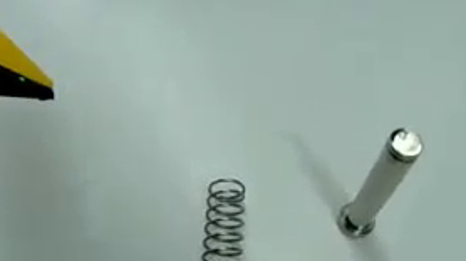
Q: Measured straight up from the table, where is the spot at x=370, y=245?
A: Around 0 mm
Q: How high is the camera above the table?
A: Around 137 mm
